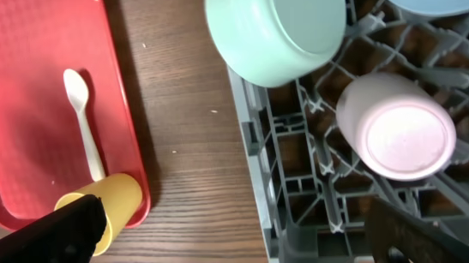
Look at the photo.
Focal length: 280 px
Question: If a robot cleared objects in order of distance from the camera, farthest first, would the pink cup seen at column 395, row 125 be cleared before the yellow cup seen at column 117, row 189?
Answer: no

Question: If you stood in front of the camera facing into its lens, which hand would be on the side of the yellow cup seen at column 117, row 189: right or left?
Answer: right

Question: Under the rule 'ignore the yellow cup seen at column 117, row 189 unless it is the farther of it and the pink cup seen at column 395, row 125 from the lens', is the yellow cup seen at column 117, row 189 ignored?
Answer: no

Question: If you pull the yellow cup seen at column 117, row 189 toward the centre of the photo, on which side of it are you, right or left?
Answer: right

